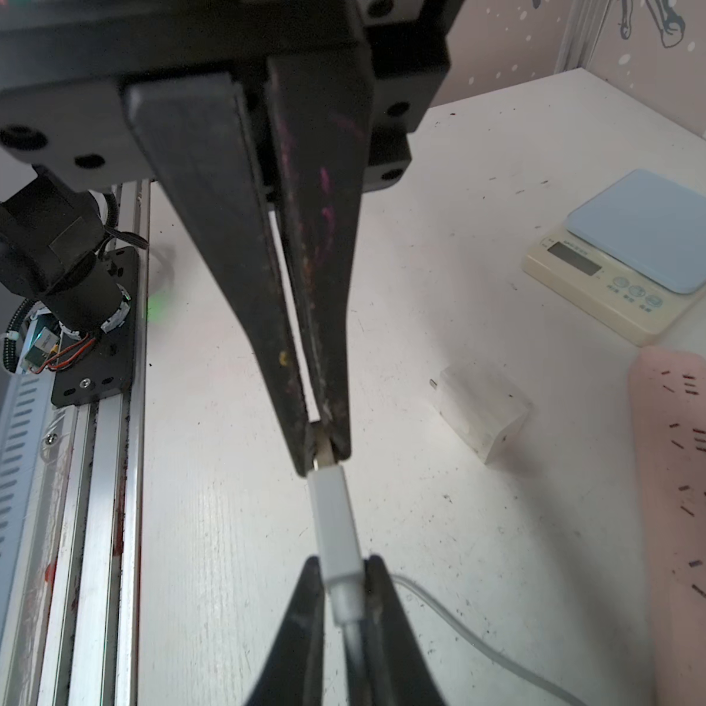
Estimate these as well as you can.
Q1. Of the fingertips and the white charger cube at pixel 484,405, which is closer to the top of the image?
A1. The white charger cube at pixel 484,405

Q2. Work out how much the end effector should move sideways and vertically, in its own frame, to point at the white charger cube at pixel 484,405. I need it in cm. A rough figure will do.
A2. Right: 10 cm, then down: 6 cm

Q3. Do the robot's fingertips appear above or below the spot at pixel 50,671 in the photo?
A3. Above

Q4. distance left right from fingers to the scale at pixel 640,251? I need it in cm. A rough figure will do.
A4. Right: 27 cm

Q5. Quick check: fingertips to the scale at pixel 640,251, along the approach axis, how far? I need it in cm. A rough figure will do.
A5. 30 cm

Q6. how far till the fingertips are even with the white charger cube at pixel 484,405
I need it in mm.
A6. 163 mm

